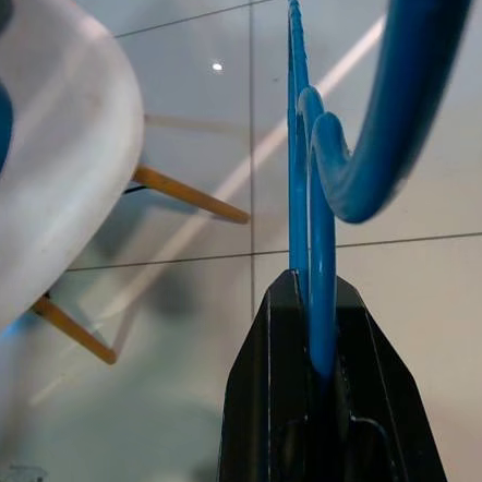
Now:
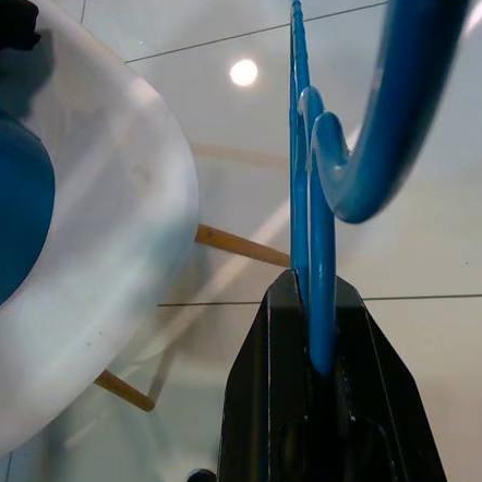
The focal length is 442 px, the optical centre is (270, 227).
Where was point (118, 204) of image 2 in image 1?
[71, 128]
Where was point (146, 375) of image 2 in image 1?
[110, 330]
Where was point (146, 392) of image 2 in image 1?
[110, 345]
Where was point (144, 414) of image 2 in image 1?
[107, 367]
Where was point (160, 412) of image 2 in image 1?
[123, 366]
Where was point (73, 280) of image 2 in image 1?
[29, 197]
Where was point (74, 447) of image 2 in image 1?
[39, 405]
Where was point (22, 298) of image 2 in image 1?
out of view
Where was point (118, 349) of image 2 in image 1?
[70, 255]
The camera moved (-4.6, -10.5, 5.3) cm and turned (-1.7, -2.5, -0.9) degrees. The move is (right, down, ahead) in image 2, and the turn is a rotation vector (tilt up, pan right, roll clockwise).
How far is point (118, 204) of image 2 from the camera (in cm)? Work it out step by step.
In image 1: (71, 128)
Lens distortion: small
Without the rotation = (71, 128) rotated by (1.7, 2.5, 0.9) degrees = (94, 113)
Parallax in y = 113 - 204 = -91 px
Pixels from centre = 113 - 227 = -114 px
Depth = (focal length · move down - pixels from centre · move ahead) / parallax = (442 · (-10.5) - (-114) · 5.3) / (-91) = (-4641 - (-604.2)) / (-91) = -4036.8 / (-91) = 44.4 cm
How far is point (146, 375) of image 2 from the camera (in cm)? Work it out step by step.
In image 1: (110, 330)
Lens distortion: small
Without the rotation = (110, 330) rotated by (1.7, 2.5, 0.9) degrees = (131, 313)
Parallax in y = 313 - 375 = -62 px
Pixels from centre = 313 - 227 = 86 px
Depth = (focal length · move down - pixels from centre · move ahead) / parallax = (442 · (-10.5) - 86 · 5.3) / (-62) = (-4641 - 455.8) / (-62) = -5096.8 / (-62) = 82.2 cm
